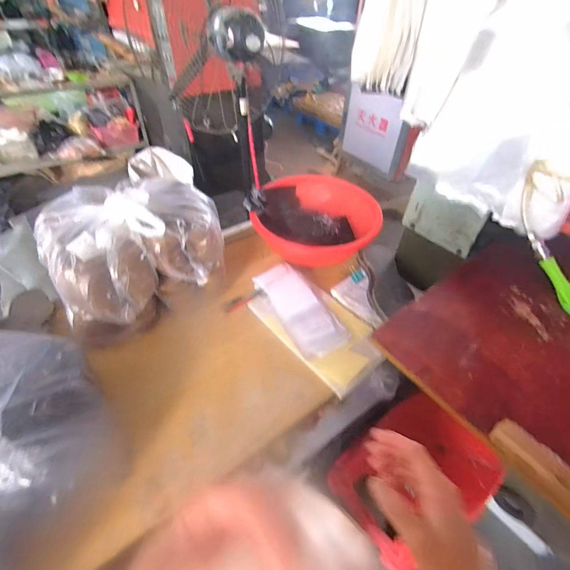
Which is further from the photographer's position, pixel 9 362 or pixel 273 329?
pixel 273 329

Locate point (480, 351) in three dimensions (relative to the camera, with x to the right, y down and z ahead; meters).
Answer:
(0.340, 0.115, 0.543)

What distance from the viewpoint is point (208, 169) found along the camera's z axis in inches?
84.62

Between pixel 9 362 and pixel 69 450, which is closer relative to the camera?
pixel 9 362

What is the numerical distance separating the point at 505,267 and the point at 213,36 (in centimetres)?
119.8

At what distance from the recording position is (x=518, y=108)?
0.531 metres

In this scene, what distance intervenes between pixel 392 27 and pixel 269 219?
581 mm

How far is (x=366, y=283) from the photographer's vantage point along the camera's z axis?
3.113 ft

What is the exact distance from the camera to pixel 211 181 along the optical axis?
2.193 meters

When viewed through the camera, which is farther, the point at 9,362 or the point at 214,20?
the point at 214,20

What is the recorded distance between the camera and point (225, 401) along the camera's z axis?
0.702 meters

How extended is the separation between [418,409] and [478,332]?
1.464ft

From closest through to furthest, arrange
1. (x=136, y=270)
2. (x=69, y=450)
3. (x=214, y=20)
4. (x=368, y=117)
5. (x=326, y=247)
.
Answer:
(x=69, y=450) → (x=136, y=270) → (x=326, y=247) → (x=214, y=20) → (x=368, y=117)

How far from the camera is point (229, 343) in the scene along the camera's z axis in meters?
0.812

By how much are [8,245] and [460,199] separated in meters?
2.017

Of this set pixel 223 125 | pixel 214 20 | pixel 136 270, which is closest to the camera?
pixel 136 270

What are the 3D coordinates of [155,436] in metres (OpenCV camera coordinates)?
(-0.262, 0.306, 0.632)

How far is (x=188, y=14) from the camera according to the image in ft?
4.748

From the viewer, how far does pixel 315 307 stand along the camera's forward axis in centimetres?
84.4

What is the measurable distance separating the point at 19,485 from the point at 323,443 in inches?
33.05

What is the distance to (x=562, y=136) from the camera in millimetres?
496

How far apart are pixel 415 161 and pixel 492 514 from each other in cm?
140.3

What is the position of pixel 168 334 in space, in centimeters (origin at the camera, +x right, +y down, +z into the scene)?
(-30.4, 13.1, 81.8)
